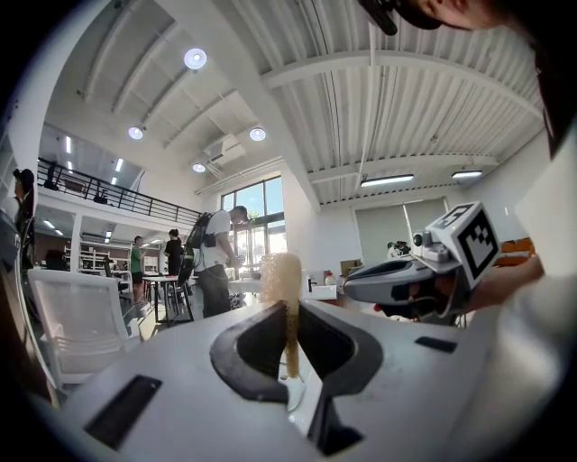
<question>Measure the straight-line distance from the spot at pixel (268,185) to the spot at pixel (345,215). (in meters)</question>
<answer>around 3.34 meters</answer>
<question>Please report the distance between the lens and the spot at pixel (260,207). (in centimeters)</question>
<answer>around 543 centimeters</answer>
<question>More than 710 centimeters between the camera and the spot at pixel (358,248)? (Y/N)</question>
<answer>N</answer>
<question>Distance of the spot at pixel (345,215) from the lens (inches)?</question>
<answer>around 161 inches</answer>
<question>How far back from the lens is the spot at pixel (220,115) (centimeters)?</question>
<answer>around 332 centimeters</answer>
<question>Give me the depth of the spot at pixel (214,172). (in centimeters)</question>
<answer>around 529 centimeters</answer>
